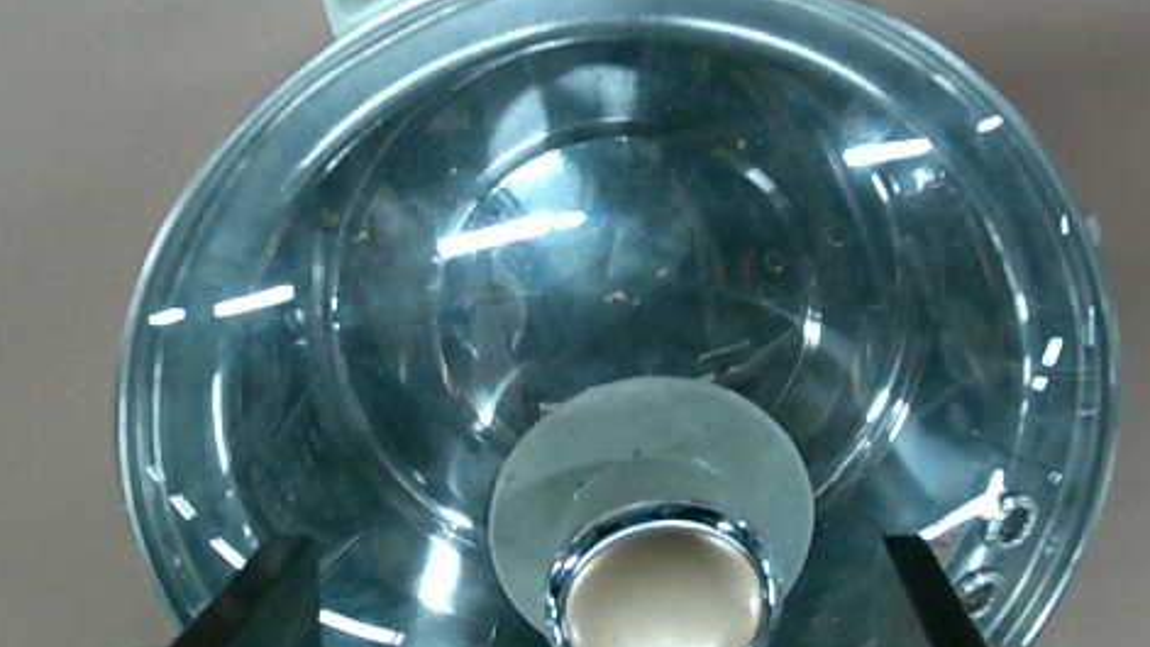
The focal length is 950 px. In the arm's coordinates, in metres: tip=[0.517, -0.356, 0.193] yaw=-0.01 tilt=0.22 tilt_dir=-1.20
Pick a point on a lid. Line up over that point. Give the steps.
Lid: pixel (579, 169)
Spot straight below the gripper: (597, 484)
Gap right in the picture: about -0.002 m
Gap up in the picture: about 0.027 m
Picture right, in the arm's axes = (cos(yaw), sin(yaw)) = (cos(-0.01), sin(-0.01)) = (1.000, -0.010)
Picture up, in the arm's axes = (-sin(yaw), cos(yaw)) = (0.010, 1.000)
Move = gap right * picture right + gap up * picture up = -0.002 * (1.000, -0.010) + 0.027 * (0.010, 1.000) = (-0.002, 0.027) m
New position = tip + move = (0.517, -0.356) + (-0.002, 0.027) = (0.515, -0.329) m
Distance to move = sqrt((-0.002)^2 + 0.027^2) = 0.027 m
Lined up before moving (within 0.02 m)? 0.027 >= 0.02, so no
